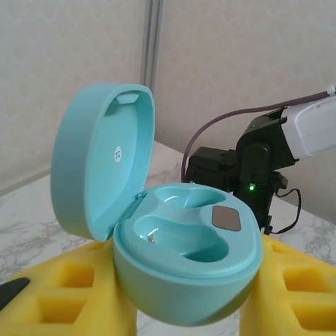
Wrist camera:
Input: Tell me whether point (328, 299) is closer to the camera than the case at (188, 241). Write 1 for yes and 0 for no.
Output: 1
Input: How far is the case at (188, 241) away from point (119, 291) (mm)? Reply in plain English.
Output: Going straight from the case at (188, 241) to point (119, 291) covers 21 mm.
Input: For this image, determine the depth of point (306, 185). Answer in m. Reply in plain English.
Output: From the viewpoint of this photo, point (306, 185) is 0.700 m away.
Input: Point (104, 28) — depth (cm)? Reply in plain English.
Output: The camera sees point (104, 28) at a depth of 64.3 cm.
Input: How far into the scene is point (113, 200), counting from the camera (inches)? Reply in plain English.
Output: The depth of point (113, 200) is 3.6 in.
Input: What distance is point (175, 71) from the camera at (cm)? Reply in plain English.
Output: In this image, the depth of point (175, 71) is roughly 79.1 cm.
